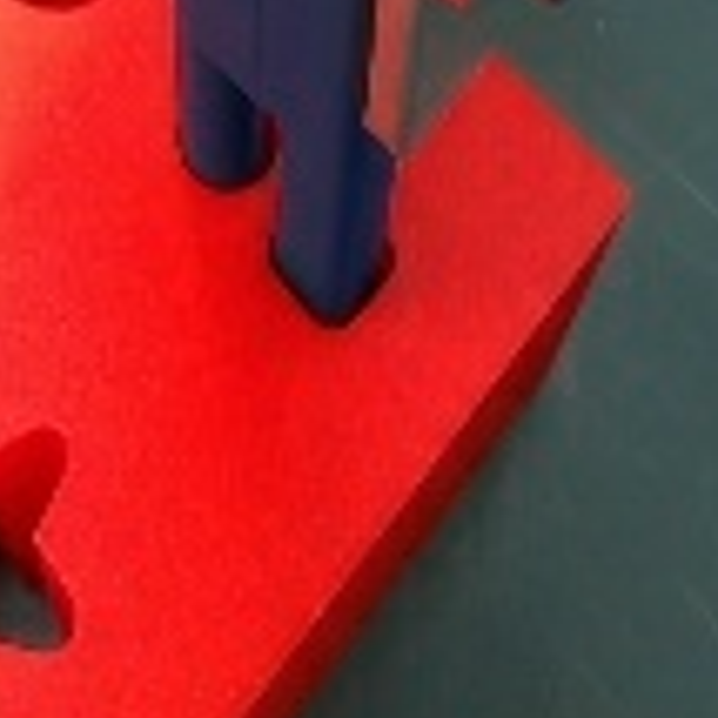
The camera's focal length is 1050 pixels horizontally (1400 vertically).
Q: Say whether pixel (204, 231) is located less than 40 centimeters from the camera that shot this.
A: yes
Q: distance camera pixel (36, 318)
I need it in cm. Round it.
A: around 17 centimeters
Q: What's the depth of pixel (110, 150) in this frame? I need it in cm. Round it.
A: around 18 centimeters
Q: Tell me how far it is between pixel (110, 150) and pixel (305, 124). I need it in cm. Round it.
A: around 5 centimeters
Q: Give an estimate of the distance between pixel (177, 110) and pixel (3, 486). I need it in cm. Round it.
A: around 5 centimeters
Q: Depth check: which is nearer the camera, pixel (305, 124) or pixel (177, 110)?
A: pixel (305, 124)
